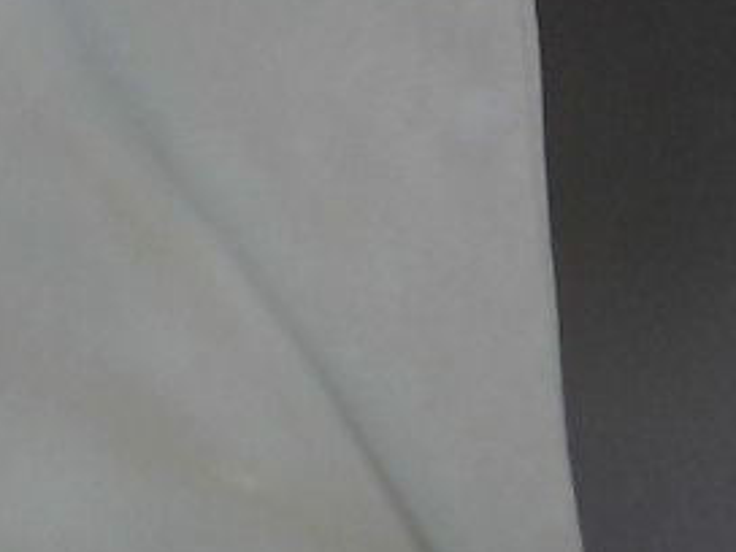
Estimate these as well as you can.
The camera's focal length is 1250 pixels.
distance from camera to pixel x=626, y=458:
0.262 metres
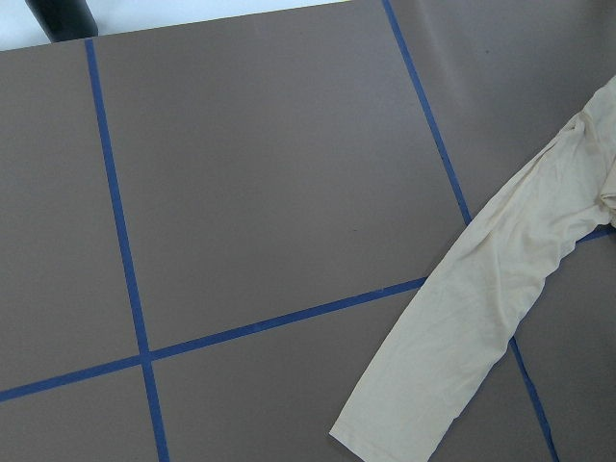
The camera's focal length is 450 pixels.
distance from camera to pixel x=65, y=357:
0.457 metres
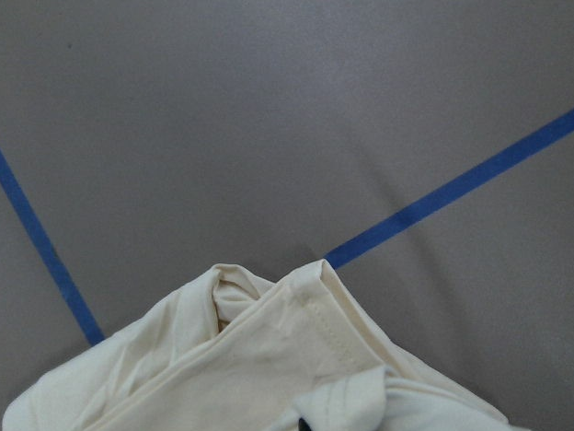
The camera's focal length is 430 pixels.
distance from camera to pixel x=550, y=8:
0.219 metres
